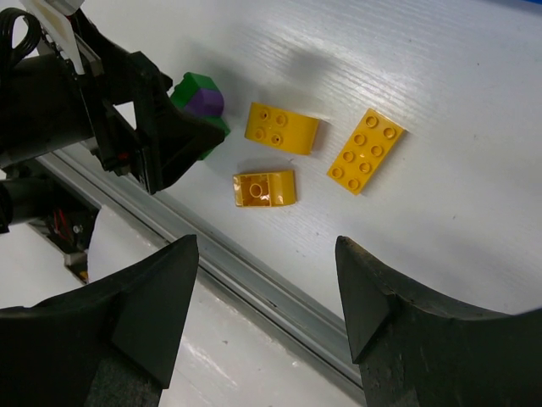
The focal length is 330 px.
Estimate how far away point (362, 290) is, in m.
0.100
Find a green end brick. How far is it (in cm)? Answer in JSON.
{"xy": [192, 82], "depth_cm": 30.9}
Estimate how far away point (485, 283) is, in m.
0.256
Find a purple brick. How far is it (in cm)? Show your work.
Position in the image: (207, 102)
Opposite edges: (188, 101), (224, 103)
Size in pixels = √((224 − 188)² + (103 − 101)²) = 36 px
True size ≈ 3.5 cm
Distance = focal length × true size ÷ size in pixels = 330 × 3.5 ÷ 36 = 32.1 cm
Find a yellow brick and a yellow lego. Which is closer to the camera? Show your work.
Yellow brick: at (264, 190), depth ≈ 30.6 cm
Yellow lego: at (275, 127), depth ≈ 27.2 cm
Depths: 27.2 < 30.6
Closer to the camera: yellow lego
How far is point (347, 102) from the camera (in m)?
0.279
